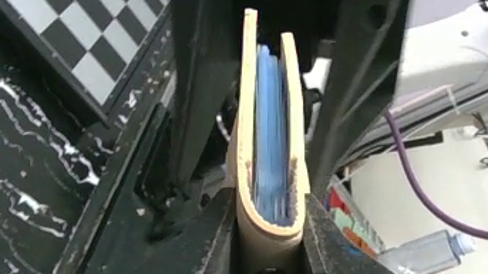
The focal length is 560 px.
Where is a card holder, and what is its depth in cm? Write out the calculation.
Pixel: (266, 165)
Endpoints: (238, 217), (305, 216)
Size in pixels = √((305 - 238)² + (217 - 216)²) = 67 px
True size ≈ 1.4 cm
Distance from the camera = focal length · true size / size in pixels = 560 · 1.4 / 67 = 11.7 cm
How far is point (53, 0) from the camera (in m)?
0.450
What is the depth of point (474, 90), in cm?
79.2
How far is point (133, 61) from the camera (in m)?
0.519
